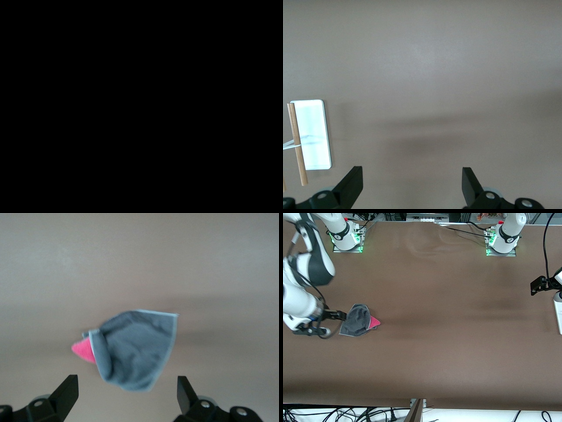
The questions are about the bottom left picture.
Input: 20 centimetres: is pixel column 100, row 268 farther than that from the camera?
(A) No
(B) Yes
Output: (B) Yes
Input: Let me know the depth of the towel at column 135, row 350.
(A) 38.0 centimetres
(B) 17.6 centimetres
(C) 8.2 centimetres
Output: (A) 38.0 centimetres
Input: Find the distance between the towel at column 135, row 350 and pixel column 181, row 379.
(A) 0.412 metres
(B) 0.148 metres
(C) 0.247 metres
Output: (C) 0.247 metres
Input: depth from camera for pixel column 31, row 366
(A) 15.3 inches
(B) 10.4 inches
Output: (A) 15.3 inches
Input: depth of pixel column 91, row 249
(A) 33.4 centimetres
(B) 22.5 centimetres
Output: (A) 33.4 centimetres
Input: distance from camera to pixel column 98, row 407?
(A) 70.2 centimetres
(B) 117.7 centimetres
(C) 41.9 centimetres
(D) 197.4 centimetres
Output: (C) 41.9 centimetres
